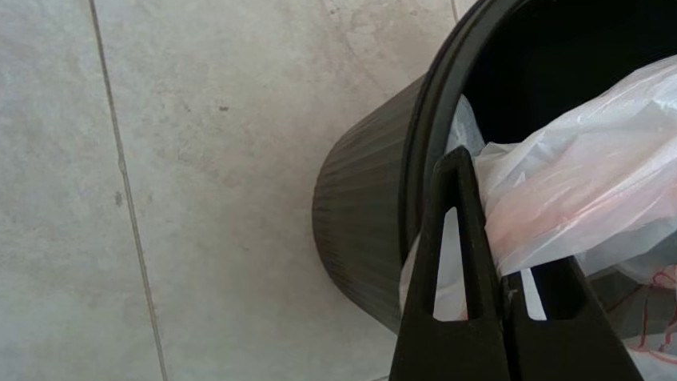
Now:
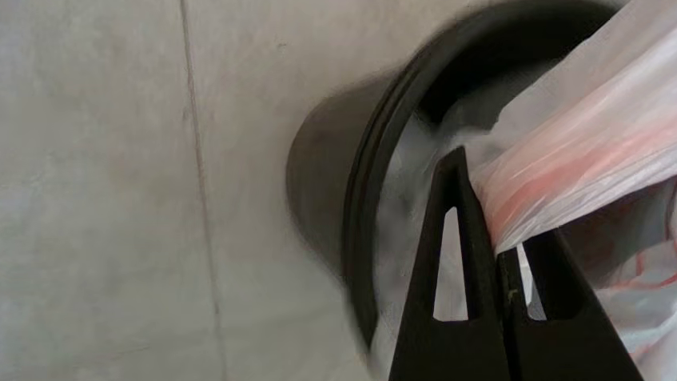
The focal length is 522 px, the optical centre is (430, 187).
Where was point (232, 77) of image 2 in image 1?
[170, 151]
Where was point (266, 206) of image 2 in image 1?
[223, 293]
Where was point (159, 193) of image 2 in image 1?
[93, 293]
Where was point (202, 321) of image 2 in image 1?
out of view
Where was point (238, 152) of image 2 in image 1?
[184, 234]
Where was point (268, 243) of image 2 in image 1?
[229, 335]
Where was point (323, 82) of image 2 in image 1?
[276, 144]
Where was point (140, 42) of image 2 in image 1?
[58, 124]
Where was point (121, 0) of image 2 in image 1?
[33, 81]
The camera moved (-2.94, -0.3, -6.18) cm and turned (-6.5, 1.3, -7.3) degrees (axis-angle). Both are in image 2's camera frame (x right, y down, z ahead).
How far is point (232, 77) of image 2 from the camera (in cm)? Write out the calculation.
In image 1: (170, 151)
Lens distortion: small
Without the rotation = (170, 151) rotated by (6.5, -1.3, 7.3) degrees = (161, 55)
Shift in x = 161 - 232 = -71 px
Pixels from centre = 161 - 430 = -269 px
Depth = (focal length × move right - pixels from centre × move ahead) / shift = (522 × (-2.94) - (-269) × (-6.18)) / (-71) = (-1534.68 - 1662.42) / (-71) = -3197.1 / (-71) = 45.0 cm
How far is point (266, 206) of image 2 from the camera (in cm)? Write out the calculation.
In image 1: (223, 293)
Lens distortion: small
Without the rotation = (223, 293) rotated by (6.5, -1.3, 7.3) degrees = (204, 206)
Shift in x = 204 - 266 = -62 px
Pixels from centre = 204 - 430 = -226 px
Depth = (focal length × move right - pixels from centre × move ahead) / shift = (522 × (-2.94) - (-226) × (-6.18)) / (-62) = (-1534.68 - 1396.68) / (-62) = -2931.36 / (-62) = 47.3 cm
